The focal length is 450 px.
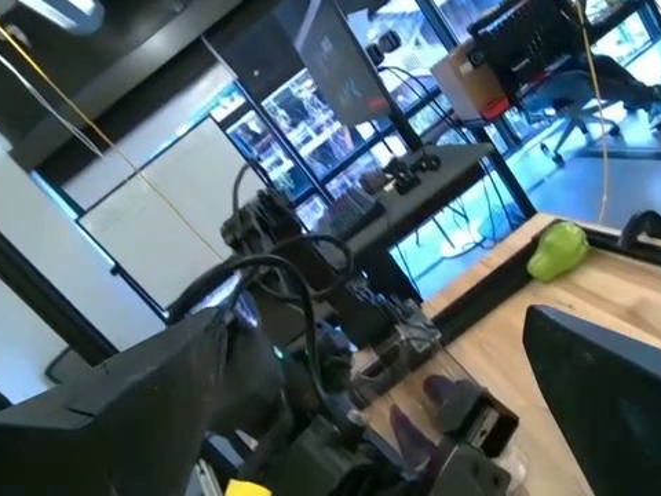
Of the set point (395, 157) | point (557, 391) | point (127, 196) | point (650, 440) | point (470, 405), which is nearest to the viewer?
point (650, 440)

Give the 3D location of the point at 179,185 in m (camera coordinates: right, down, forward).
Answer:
(-1.028, -0.428, 3.085)

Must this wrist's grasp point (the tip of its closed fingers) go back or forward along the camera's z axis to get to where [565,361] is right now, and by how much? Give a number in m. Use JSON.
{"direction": "back", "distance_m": 0.019}

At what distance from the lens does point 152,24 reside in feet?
10.18

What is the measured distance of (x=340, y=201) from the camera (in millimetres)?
1361

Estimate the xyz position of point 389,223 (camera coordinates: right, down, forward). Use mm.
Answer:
(139, -57, 1057)

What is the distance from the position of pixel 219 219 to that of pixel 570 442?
3.19 metres

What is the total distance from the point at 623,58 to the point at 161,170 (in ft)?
10.08

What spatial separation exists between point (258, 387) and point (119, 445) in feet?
0.71

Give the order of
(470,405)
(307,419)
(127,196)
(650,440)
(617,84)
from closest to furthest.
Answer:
(650,440) → (470,405) → (307,419) → (617,84) → (127,196)

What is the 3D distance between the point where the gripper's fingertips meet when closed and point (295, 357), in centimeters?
25.2

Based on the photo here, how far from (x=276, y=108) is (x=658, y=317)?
10.166ft

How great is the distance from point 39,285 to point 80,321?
7.7cm

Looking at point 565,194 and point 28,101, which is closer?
point 565,194

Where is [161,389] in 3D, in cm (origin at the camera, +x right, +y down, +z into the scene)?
(-2.8, 2.4, 7.6)

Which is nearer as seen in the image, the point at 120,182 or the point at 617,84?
the point at 617,84

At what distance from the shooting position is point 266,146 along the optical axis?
3362 millimetres

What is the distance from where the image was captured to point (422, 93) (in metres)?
3.20

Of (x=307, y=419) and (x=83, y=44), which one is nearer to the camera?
(x=307, y=419)

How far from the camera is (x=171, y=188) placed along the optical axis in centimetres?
308.5

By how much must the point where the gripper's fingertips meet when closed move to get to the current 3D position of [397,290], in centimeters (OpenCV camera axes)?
(14.6, 8.1, 95.3)

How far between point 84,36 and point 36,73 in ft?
1.35

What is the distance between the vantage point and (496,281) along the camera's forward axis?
786 mm

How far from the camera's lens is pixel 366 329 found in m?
0.72

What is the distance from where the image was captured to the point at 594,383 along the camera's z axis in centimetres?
8.1

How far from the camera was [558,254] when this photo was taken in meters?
0.69

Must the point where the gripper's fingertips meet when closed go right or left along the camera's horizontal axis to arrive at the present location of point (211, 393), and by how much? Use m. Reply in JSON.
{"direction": "left", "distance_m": 0.040}
